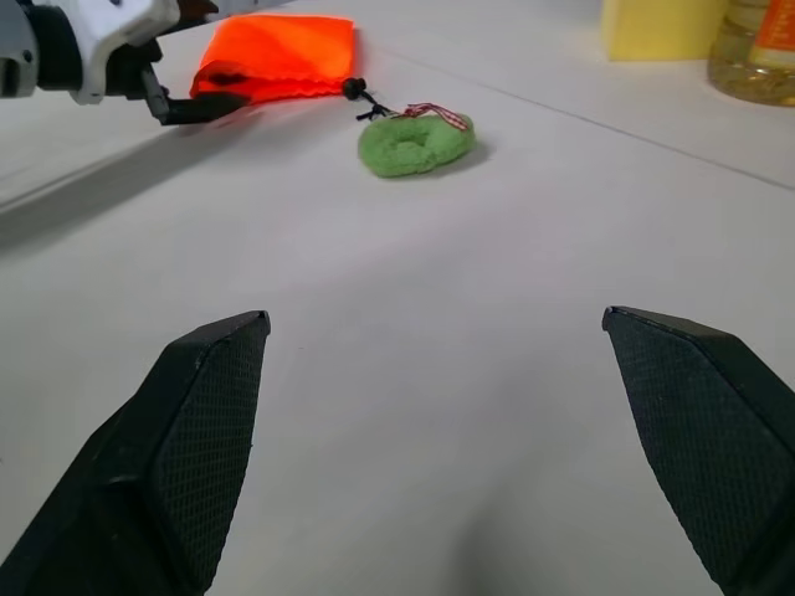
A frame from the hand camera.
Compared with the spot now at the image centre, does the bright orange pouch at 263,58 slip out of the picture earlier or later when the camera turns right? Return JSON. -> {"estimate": "earlier"}
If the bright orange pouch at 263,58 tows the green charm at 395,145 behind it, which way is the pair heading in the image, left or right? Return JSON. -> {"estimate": "left"}
